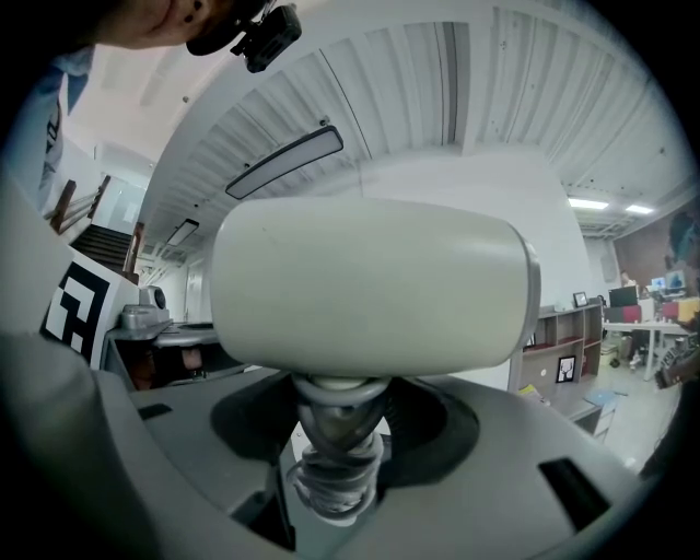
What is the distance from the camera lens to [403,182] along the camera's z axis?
1.267 metres

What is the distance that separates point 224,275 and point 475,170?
1.757 metres

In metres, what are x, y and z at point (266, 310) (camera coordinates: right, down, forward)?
(-0.025, 0.009, 0.046)

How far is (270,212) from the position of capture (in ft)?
0.163

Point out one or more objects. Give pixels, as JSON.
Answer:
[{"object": "pale cord", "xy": [328, 481]}]

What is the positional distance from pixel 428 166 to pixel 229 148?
1765mm

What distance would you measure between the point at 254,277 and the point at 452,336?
0.063m

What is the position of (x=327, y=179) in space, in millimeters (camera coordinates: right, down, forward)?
(-224, -1040, 1558)

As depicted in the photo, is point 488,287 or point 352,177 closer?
point 488,287

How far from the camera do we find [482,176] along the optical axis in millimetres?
1017

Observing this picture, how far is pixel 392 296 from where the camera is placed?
44mm

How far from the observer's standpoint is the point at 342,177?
4.897 feet

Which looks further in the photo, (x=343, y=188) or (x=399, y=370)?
(x=343, y=188)

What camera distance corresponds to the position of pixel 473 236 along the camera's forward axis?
0.152 ft

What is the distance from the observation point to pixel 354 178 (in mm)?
1443

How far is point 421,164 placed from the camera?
4.014 ft

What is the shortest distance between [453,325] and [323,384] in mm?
56

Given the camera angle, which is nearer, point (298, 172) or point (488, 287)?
point (488, 287)
